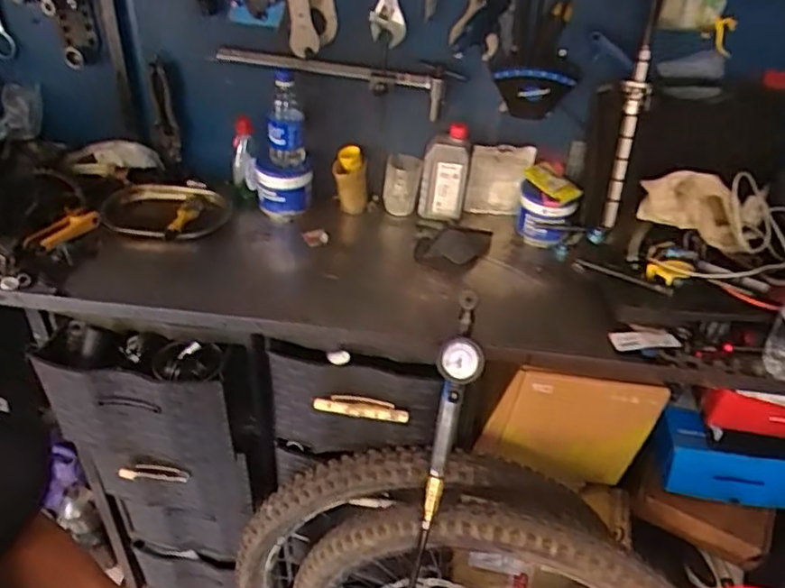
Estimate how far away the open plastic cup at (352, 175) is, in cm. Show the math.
Edges: (349, 144), (350, 214)
Physical size: about 13.1 cm
Size in the image = sqrt((350 - 349)^2 + (214 - 144)^2) = 70 px
Focal length: about 640 px
Distance from the camera = focal length * physical size / size in the image = 640 * 13.1 / 70 = 119.8 cm
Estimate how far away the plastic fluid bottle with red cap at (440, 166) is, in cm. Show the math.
Edges: (452, 122), (438, 220)
Physical size: about 18.1 cm
Size in the image = sqrt((452 - 438)^2 + (220 - 122)^2) = 99 px
Distance from the camera = focal length * physical size / size in the image = 640 * 18.1 / 99 = 117.0 cm
